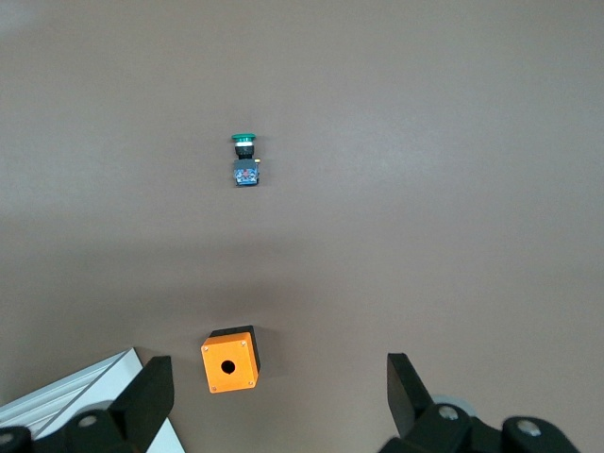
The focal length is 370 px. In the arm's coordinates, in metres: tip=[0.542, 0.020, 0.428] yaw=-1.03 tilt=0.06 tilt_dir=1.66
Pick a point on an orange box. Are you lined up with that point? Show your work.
Orange box: at (229, 353)
Where the gripper would land: (310, 240)
Gap right in the image ≈ -0.124 m
Gap up in the image ≈ -0.167 m
Image right, in the arm's axes = (cos(yaw), sin(yaw)) = (cos(-1.03), sin(-1.03)) = (0.515, -0.857)
Image up, in the arm's axes = (-sin(yaw), cos(yaw)) = (0.857, 0.515)
Move = gap right × image right + gap up × image up = -0.124 × (0.515, -0.857) + (-0.167) × (0.857, 0.515) = (-0.207, 0.020) m
Target = tip + move = (0.542, 0.020) + (-0.207, 0.020) = (0.335, 0.040) m
Length of the move = √((-0.207)² + 0.020²) = 0.208 m
Lined up (within 0.02 m)? 0.208 ≥ 0.02, so no
